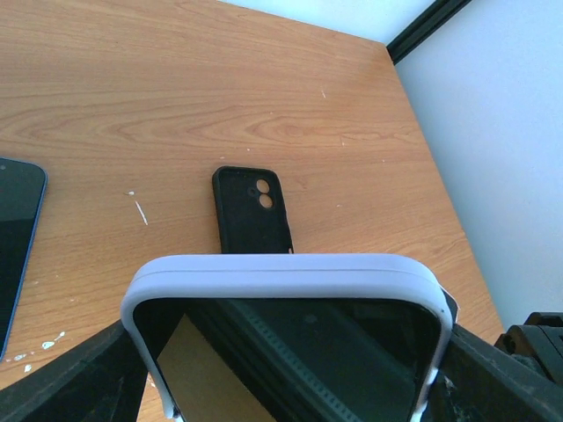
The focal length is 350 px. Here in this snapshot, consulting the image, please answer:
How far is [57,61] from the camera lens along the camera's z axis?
0.306 m

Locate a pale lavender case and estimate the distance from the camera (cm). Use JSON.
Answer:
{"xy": [281, 274], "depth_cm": 7.4}

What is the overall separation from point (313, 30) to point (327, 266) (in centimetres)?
54.6

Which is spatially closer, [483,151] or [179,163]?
[179,163]

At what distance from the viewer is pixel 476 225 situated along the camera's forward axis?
0.589 meters

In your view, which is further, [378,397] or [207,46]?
[207,46]

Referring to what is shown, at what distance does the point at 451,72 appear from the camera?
598mm

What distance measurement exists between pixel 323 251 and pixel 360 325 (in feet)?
1.045

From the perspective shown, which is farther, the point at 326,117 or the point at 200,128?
the point at 326,117

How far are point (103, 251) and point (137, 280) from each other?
22.3cm

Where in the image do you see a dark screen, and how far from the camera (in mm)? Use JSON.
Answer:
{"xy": [299, 360], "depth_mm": 81}

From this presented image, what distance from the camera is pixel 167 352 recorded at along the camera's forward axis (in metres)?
0.089

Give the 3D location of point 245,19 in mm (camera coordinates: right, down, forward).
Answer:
(-44, -258, 458)

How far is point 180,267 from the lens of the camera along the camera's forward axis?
0.078 meters

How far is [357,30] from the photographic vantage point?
60.1 cm

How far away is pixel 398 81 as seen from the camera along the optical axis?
617mm

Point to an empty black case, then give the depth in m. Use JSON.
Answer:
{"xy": [253, 211], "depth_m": 0.355}

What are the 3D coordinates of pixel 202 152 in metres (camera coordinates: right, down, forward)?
(-0.078, -0.061, 0.354)

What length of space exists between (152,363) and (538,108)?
61.7 cm

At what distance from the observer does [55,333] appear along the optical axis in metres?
0.240
